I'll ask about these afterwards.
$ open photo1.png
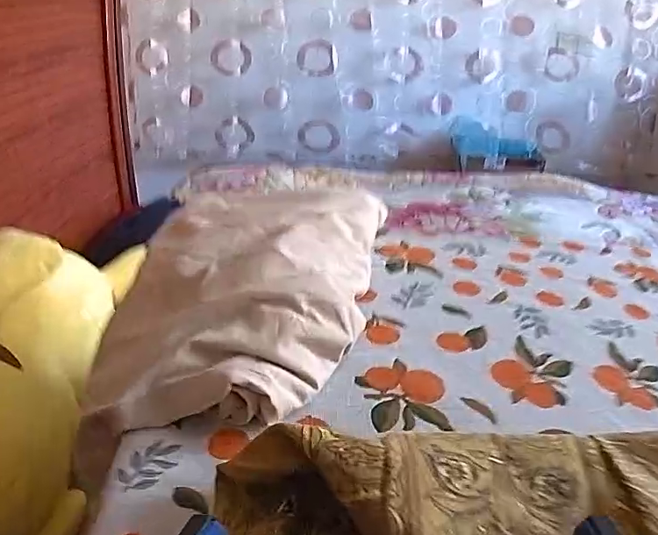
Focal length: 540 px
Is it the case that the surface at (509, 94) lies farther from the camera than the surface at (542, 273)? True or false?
True.
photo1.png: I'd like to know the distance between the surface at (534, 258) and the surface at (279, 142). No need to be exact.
Approximately 174 centimeters.
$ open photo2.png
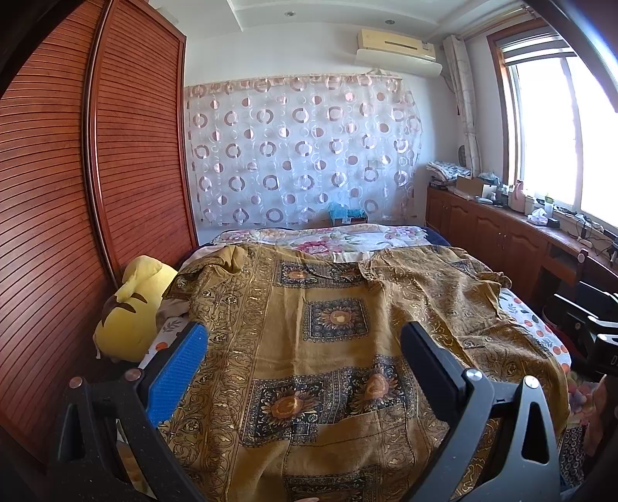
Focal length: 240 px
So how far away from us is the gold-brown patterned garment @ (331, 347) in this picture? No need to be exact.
That's 29 centimeters.
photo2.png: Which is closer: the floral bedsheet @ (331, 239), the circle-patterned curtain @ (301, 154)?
The floral bedsheet, it seems.
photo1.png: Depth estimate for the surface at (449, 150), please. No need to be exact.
Somewhere near 204 centimeters.
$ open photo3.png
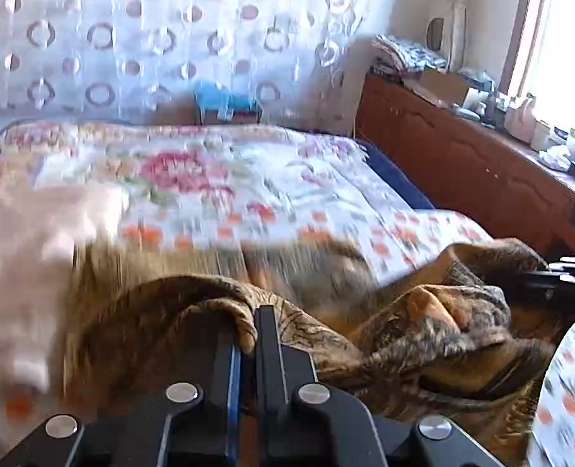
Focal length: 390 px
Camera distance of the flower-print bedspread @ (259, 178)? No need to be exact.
Roughly 111 centimeters from the viewpoint.
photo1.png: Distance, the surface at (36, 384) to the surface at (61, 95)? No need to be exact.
About 63 centimeters apart.
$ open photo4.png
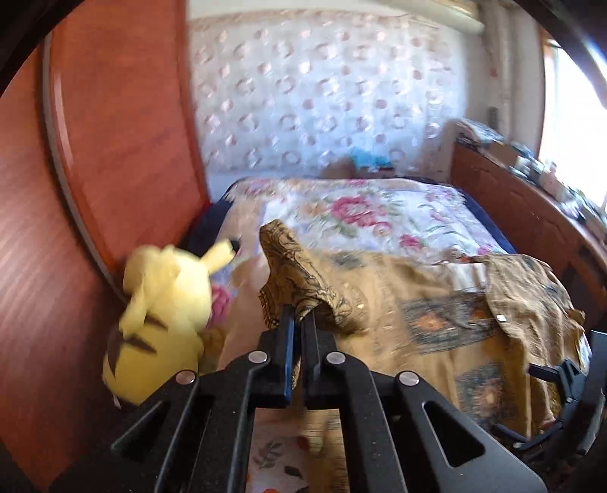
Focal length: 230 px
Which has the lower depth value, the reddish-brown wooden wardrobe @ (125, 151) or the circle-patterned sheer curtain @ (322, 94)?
The reddish-brown wooden wardrobe.
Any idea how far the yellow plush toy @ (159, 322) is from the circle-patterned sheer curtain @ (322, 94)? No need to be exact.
It's about 178 centimeters.
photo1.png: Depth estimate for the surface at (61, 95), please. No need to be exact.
The surface at (61, 95) sits about 86 centimeters away.
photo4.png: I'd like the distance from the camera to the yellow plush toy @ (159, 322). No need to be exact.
Roughly 37 centimeters from the viewpoint.
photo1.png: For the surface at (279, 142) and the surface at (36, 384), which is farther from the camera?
The surface at (279, 142) is farther.
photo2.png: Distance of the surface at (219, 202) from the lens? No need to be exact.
I'd estimate 208 centimeters.
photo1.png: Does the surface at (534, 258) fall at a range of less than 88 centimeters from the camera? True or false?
True.
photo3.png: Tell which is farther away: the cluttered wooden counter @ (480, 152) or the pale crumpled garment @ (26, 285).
The cluttered wooden counter is more distant.
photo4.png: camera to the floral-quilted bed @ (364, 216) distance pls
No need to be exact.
I'd say 93 centimeters.
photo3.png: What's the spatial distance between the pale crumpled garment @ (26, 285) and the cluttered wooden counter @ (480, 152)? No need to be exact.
The distance is about 170 centimeters.
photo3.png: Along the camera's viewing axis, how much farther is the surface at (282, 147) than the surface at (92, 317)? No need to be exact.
114 centimeters, approximately.
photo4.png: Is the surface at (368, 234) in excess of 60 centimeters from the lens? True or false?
True.
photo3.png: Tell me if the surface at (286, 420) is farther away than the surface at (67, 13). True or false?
False.
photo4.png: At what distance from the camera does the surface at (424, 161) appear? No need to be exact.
Its depth is about 175 centimeters.
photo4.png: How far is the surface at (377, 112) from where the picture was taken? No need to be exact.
I'd estimate 154 centimeters.
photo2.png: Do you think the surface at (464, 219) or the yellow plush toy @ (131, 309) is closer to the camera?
The yellow plush toy @ (131, 309) is nearer the lens.
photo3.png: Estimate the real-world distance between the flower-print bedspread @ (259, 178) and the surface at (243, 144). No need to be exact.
Straight line: 25 centimeters.
